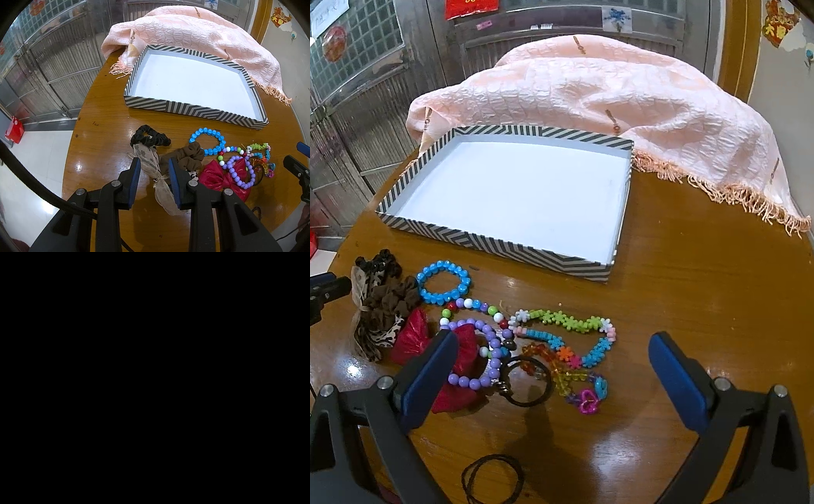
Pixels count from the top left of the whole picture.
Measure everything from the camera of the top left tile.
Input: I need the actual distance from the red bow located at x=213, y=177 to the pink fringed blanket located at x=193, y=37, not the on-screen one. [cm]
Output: 37.9 cm.
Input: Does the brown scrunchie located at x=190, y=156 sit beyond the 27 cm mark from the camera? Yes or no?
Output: No.
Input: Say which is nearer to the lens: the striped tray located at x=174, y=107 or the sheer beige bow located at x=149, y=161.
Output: The sheer beige bow.
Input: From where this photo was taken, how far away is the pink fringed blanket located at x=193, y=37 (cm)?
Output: 27.0 cm.
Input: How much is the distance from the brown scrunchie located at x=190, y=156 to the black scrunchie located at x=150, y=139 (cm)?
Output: 6.5 cm.
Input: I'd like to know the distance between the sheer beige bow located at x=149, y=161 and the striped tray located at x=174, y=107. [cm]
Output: 10.6 cm.
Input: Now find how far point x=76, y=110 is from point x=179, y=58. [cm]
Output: 122.1 cm.
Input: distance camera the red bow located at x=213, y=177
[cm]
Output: 15.6 cm.
